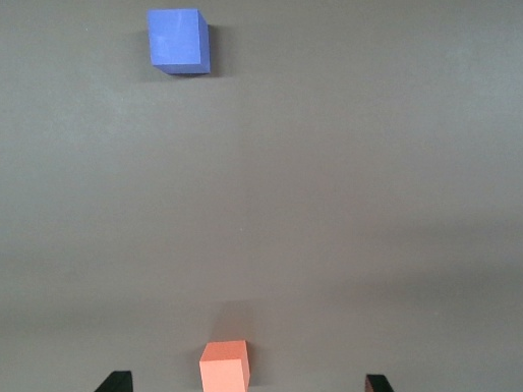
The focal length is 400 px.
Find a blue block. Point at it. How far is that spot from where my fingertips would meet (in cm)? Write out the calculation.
Where the fingertips would meet: at (252, 381), depth ≈ 16.4 cm
Blue block: at (179, 47), depth ≈ 46.4 cm
Forward = object depth - fingertip depth = 46.4 - 16.4 = 30.0 cm
Right of the fingertips ≈ -10.6 cm
Down from the fingertips ≈ -28.5 cm
Total distance = sqrt(forward^2 + right^2 + down^2) = sqrt(30.0^2 + (-10.6)^2 + (-28.5)^2) = 42.7 cm
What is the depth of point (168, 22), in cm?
45.8
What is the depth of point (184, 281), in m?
0.59
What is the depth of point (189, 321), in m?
0.61
